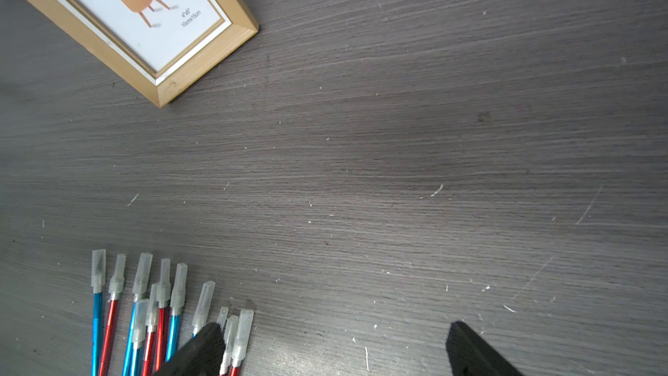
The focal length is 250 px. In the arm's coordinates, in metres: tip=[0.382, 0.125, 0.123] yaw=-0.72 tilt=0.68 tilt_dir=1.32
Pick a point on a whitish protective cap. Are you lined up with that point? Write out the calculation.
Whitish protective cap: at (99, 253)
Spot straight below the gripper: (389, 279)
Gap right in the picture ≈ -0.342 m
Gap up in the picture ≈ 0.010 m
Picture right, in the arm's axes = (cos(yaw), sin(yaw)) = (cos(-0.72), sin(-0.72)) = (0.752, -0.659)
Picture up, in the arm's axes = (-sin(yaw), cos(yaw)) = (0.659, 0.752)
Move = gap right × picture right + gap up × picture up = -0.342 × (0.752, -0.659) + 0.010 × (0.659, 0.752) = (-0.251, 0.233) m
Goal = tip + move = (0.382, 0.125) + (-0.251, 0.233) = (0.131, 0.358) m
Length of the move = √((-0.251)² + 0.233²) = 0.342 m
Lined up (within 0.02 m)? 0.342 ≥ 0.02, so no
